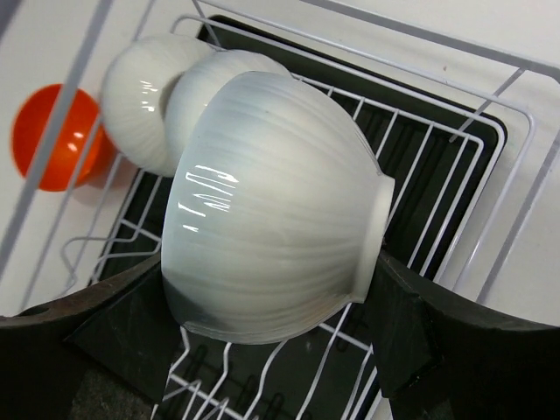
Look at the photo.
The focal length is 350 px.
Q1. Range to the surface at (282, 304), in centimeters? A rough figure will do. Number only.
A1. 11

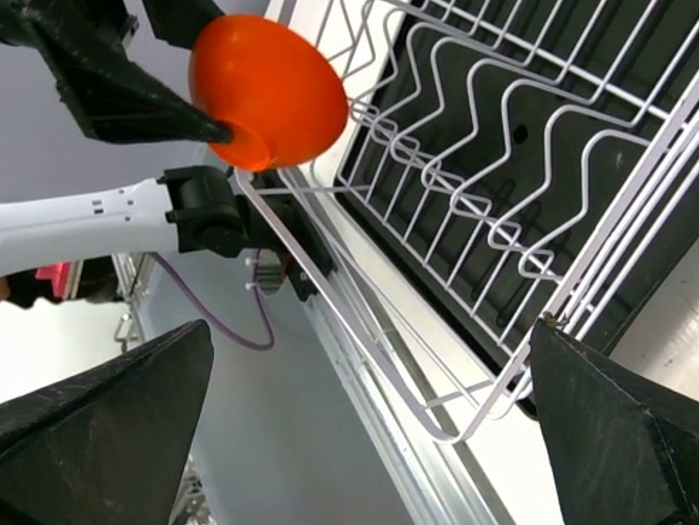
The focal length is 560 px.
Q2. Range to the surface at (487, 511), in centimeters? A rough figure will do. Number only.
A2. 44

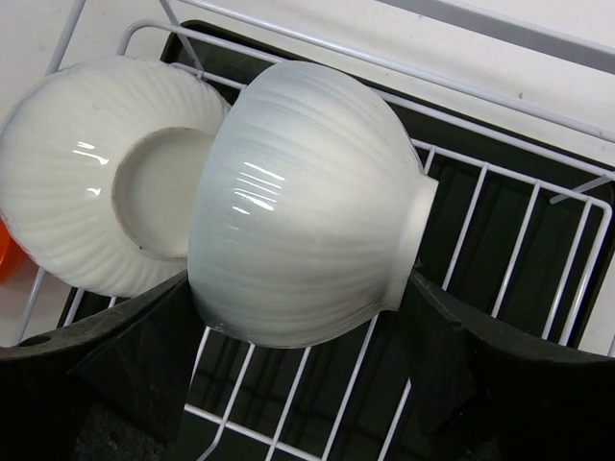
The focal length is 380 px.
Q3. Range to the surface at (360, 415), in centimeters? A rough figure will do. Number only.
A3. 21

